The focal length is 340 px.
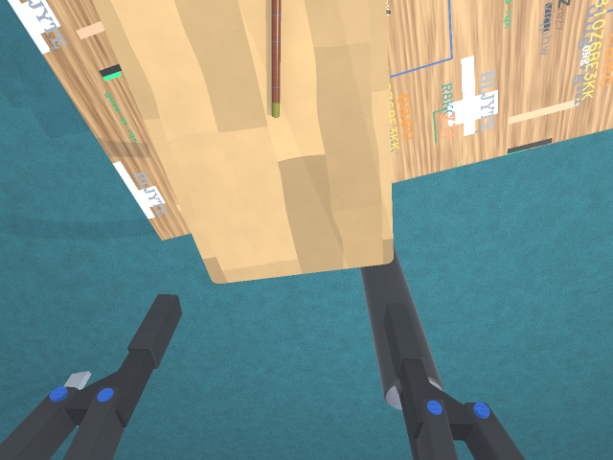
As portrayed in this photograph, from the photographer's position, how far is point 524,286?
1463mm

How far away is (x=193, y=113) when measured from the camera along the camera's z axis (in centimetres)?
30.2

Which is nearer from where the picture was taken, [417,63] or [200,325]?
[417,63]

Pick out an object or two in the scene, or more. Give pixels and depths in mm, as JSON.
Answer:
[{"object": "pen", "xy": [275, 56], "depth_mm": 269}]

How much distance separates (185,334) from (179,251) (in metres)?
0.523

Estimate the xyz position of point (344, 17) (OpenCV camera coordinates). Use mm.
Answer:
(29, -164, 260)

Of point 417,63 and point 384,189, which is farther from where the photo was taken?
point 384,189

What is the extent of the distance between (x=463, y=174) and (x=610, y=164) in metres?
0.493

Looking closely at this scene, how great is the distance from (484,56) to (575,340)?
194.0 cm

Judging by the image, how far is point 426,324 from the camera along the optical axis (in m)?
1.605

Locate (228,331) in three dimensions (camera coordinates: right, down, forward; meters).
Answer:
(-0.382, 0.494, 1.648)

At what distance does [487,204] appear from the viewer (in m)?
1.244

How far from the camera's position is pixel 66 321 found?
162.4cm

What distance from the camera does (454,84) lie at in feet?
0.938

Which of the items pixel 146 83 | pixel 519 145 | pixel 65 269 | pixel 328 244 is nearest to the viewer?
pixel 146 83

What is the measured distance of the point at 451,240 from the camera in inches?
52.50

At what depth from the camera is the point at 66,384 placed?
179.6 cm

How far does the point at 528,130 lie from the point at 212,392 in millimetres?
2070
